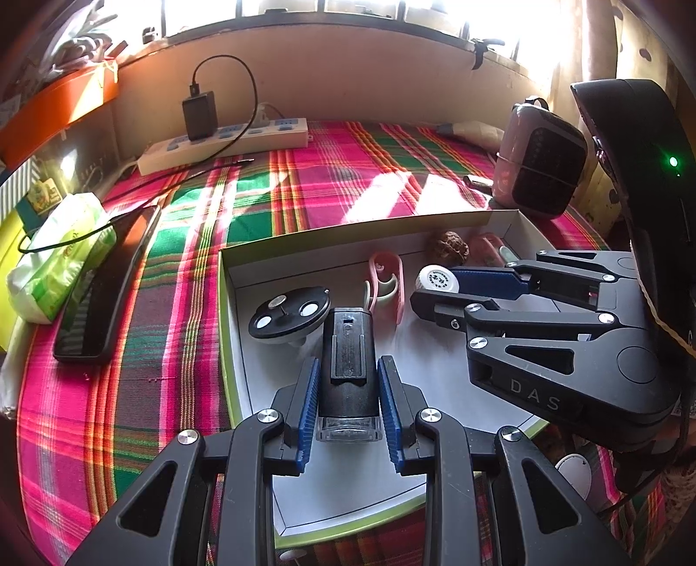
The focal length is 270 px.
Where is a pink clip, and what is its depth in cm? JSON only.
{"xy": [385, 284], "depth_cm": 15.7}
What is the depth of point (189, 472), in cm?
5.0
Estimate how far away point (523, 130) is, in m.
0.19
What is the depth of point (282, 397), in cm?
9.0
